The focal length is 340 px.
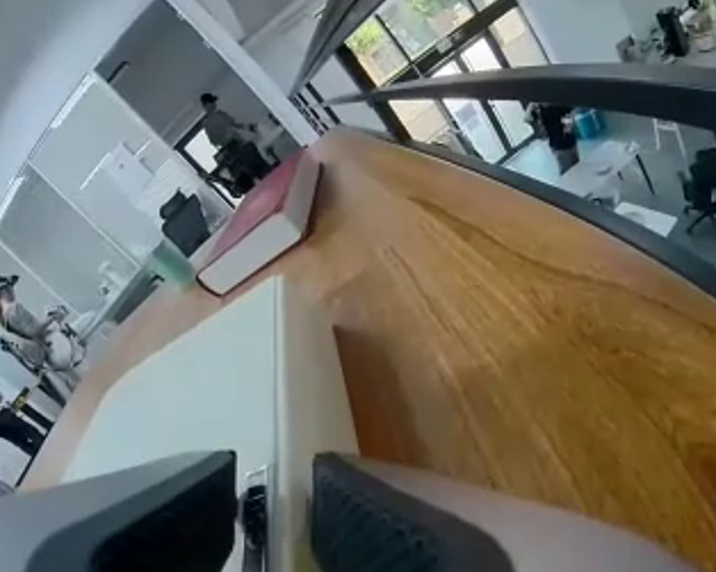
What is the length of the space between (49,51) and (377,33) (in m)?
5.167

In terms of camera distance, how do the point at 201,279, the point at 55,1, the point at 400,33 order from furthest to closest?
the point at 400,33, the point at 55,1, the point at 201,279

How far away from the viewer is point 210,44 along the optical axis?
2236mm

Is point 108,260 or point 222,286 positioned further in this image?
point 108,260

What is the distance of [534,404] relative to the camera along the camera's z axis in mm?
138

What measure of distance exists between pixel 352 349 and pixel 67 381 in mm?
2906

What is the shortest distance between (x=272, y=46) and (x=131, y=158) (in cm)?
355.3

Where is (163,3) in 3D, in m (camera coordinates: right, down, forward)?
(-1.540, -2.516, 2.141)

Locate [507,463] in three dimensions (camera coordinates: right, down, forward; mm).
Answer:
(61, 69, 128)

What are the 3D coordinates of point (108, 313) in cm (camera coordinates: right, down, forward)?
(-191.6, 22.2, 219.0)

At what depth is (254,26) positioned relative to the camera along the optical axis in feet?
14.266

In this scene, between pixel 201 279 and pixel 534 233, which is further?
pixel 201 279

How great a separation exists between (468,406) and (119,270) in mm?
3386

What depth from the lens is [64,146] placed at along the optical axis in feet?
7.375

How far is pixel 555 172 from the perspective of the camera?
4341 mm

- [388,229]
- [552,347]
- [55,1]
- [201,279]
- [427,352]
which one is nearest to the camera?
[552,347]

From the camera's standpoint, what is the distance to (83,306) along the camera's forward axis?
298.3cm

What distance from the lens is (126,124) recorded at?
2.337 metres

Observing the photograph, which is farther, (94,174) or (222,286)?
(94,174)

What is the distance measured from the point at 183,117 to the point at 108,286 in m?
3.484

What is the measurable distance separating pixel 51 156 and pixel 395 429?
3.714 m

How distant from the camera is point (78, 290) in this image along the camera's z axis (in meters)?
2.886

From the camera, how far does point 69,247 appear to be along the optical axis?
2.660 metres
